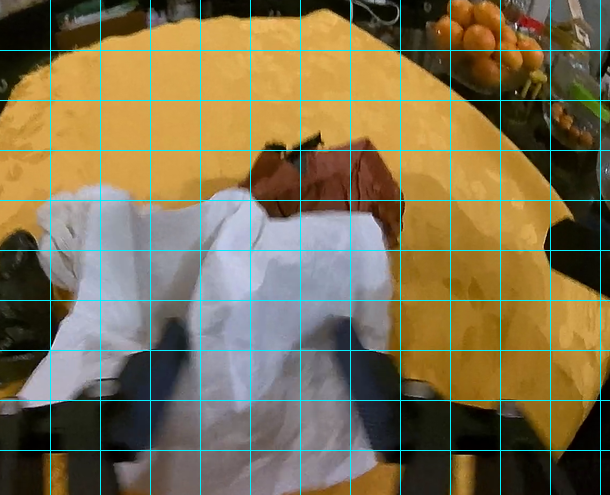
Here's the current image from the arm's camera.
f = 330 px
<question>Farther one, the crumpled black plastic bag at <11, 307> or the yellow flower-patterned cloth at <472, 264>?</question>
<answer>The yellow flower-patterned cloth</answer>
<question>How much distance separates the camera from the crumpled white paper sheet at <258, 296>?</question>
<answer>4.0 in</answer>
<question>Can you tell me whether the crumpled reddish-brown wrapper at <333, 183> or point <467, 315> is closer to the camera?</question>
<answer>The crumpled reddish-brown wrapper at <333, 183></answer>
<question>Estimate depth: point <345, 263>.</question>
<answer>4.6 in</answer>
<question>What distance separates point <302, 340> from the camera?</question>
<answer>4.4 in</answer>
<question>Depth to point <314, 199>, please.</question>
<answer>5.7 in</answer>
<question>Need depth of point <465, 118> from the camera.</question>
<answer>12.7 in</answer>
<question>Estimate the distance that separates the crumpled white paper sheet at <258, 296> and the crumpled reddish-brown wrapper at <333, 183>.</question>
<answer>2.7 in</answer>
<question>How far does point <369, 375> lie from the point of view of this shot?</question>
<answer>3.3 in</answer>
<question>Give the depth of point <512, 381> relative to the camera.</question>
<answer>6.0 in</answer>
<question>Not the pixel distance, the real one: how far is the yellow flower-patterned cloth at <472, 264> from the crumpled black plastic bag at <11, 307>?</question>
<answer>10.2 in</answer>
